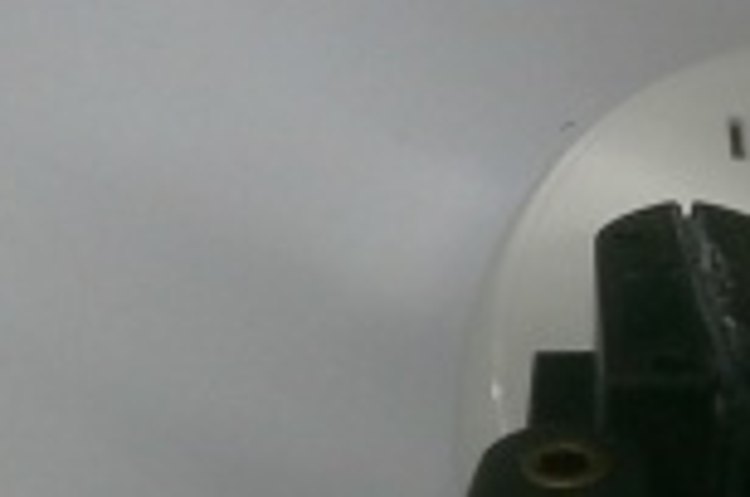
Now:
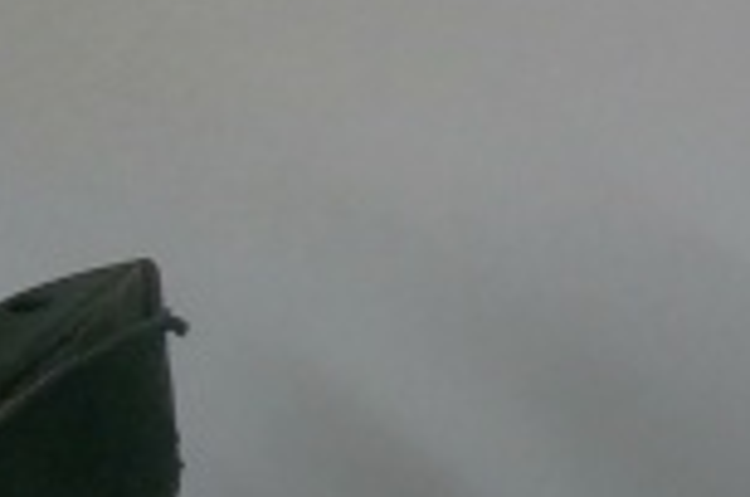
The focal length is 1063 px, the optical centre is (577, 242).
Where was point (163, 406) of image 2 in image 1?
on the gripper
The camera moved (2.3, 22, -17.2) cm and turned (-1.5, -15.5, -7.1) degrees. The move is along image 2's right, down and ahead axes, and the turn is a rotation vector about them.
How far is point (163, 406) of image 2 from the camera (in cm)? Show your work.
In image 1: it moves with the camera, so can't triangulate
Estimated depth: about 8.5 cm
